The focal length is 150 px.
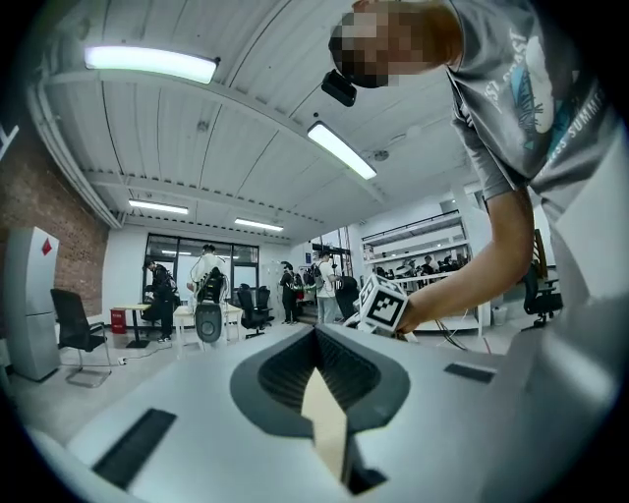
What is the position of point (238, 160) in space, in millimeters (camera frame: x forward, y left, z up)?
(1931, 1160, 1382)

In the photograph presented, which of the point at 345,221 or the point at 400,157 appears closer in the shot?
the point at 400,157

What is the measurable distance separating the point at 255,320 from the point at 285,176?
8.922 feet

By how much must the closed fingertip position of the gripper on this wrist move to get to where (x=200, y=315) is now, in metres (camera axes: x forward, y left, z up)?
(1.292, 1.325, -0.713)

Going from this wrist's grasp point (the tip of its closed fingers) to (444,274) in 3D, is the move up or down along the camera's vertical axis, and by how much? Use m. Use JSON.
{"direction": "down", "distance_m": 0.344}

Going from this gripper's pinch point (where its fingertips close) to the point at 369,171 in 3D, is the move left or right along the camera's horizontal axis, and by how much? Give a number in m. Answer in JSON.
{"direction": "right", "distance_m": 0.795}

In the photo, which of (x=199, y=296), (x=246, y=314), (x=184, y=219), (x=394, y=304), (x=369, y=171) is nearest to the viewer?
(x=394, y=304)

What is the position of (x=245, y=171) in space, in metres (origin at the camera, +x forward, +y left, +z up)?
(2.189, 1.152, 1.329)

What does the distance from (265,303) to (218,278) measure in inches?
105.58

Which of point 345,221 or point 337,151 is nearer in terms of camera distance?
point 337,151

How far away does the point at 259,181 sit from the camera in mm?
2498

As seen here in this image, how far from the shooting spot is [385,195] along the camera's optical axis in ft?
10.631

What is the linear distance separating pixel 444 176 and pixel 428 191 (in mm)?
503

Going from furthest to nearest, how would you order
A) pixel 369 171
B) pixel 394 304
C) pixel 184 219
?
1. pixel 184 219
2. pixel 369 171
3. pixel 394 304

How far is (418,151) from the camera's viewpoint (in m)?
1.888

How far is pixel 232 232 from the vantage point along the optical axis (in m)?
4.469

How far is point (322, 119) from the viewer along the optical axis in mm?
1452

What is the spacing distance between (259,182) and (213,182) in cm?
86.7

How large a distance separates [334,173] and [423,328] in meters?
3.176

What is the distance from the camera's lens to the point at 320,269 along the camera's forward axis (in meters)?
2.723

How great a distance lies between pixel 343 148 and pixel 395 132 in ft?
2.977

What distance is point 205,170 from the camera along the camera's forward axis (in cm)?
195.4

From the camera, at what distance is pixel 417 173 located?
242.1cm

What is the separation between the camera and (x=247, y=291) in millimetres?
2653

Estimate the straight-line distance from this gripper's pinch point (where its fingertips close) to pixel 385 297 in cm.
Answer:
16.0

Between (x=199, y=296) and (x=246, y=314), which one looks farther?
(x=246, y=314)

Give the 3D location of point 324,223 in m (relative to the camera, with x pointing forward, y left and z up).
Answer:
(4.713, -0.350, 0.868)
